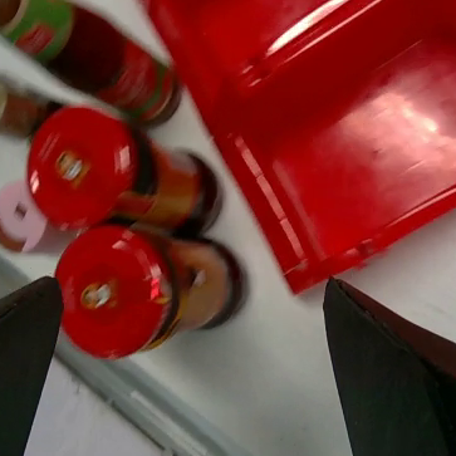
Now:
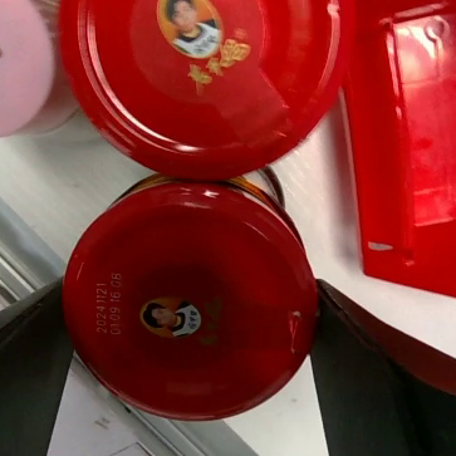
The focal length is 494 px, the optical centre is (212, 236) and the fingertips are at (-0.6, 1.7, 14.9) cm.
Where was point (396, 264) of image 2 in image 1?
[300, 277]
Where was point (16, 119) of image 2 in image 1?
[35, 239]
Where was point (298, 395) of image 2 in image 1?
[307, 423]
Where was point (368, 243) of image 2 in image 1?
[286, 272]
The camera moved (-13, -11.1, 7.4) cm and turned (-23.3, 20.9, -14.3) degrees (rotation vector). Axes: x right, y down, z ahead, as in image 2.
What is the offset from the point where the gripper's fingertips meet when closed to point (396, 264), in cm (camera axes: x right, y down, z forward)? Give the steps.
Same point in image 1: (300, 277)
Lens distortion: small
With the camera's turn undone = (300, 277) rotated by (23.3, -20.9, 14.3) degrees = (130, 68)
Parallax in x = 130 - 396 = -266 px
Pixels from centre = 130 - 212 = -82 px
Depth = (focal length * move right - pixels from centre * move ahead) / parallax = (494 * (-13) - (-82) * 7.4) / (-266) = (-6422 - (-606.8)) / (-266) = -5815.2 / (-266) = 21.9 cm
Right of the camera = (x - centre x) * depth / focal length = (396 - 212) * 21.9 / 494 = 8.2 cm
Down from the camera = (y - centre y) * depth / focal length = (264 - 236) * 21.9 / 494 = 1.2 cm
Offset = (right, down, depth) - fingertips = (8.2, 1.2, 21.9) - (-0.6, 1.7, 14.9) = (8.8, -0.5, 7.0) cm
Would closing now pinch that exact spot? no
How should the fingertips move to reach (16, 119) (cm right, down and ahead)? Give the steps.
Same point in image 1: (35, 239)
Lens distortion: small
With the camera's turn undone = (35, 239) rotated by (23.3, -20.9, 14.3) degrees = (-216, -95)
Parallax in x = -216 - 16 = -232 px
Pixels from centre = -216 - 212 = -428 px
Depth = (focal length * move right - pixels from centre * move ahead) / parallax = (494 * (-13) - (-428) * 7.4) / (-232) = (-6422 - (-3167.2)) / (-232) = -3254.8 / (-232) = 14.0 cm
Right of the camera = (x - centre x) * depth / focal length = (16 - 212) * 14.0 / 494 = -5.6 cm
Down from the camera = (y - centre y) * depth / focal length = (119 - 236) * 14.0 / 494 = -3.3 cm
Offset = (right, down, depth) - fingertips = (-5.6, -3.3, 14.0) - (-0.6, 1.7, 14.9) = (-5.0, -5.0, -0.9) cm
Would closing now pinch that exact spot? no
